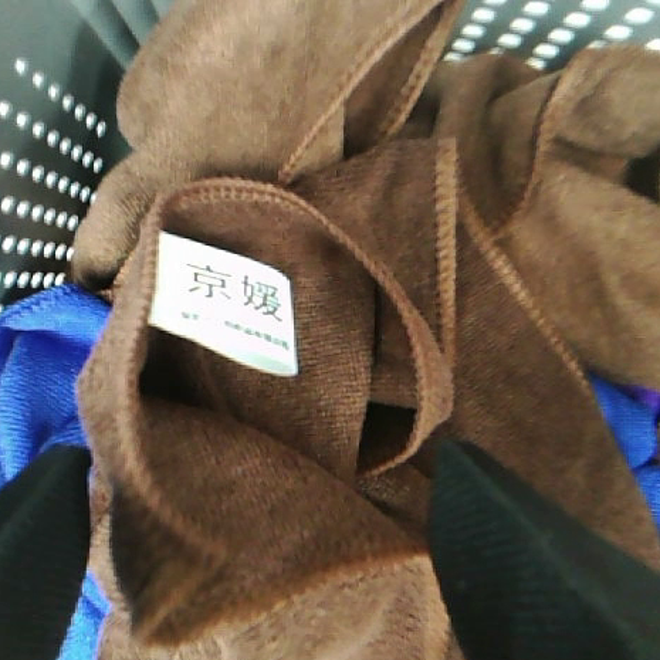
1. Would a person facing the camera need to reach to their left to get the small white tag seen at (220, 298)? Format: JSON
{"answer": "no"}
2. To move the blue cloth seen at (34, 351) away from the middle of the image, do I slide it left or right? Format: JSON
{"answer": "left"}
